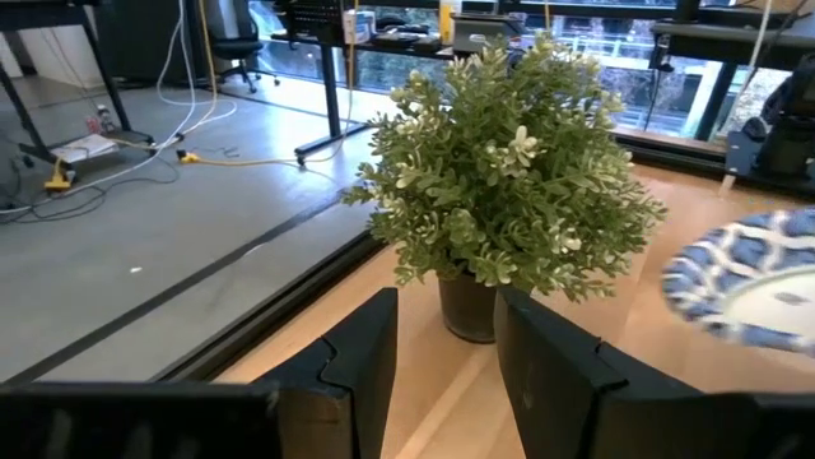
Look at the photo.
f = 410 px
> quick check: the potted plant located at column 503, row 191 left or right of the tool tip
I'm going with right.
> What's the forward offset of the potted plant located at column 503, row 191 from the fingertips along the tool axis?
Roughly 12.9 cm ahead of the tips.
